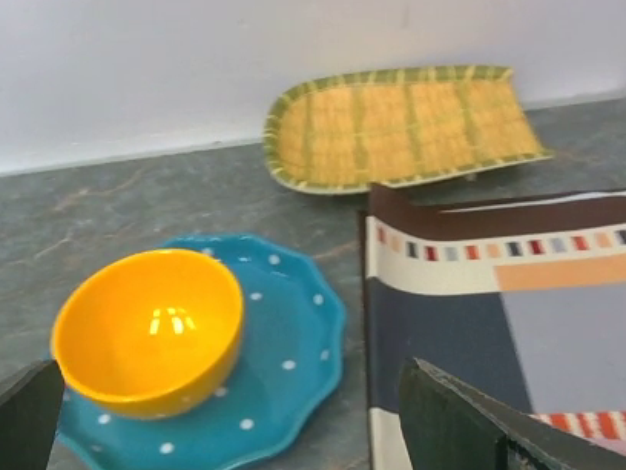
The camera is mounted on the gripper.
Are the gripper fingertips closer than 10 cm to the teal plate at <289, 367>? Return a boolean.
False
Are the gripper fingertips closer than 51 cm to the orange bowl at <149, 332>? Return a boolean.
True
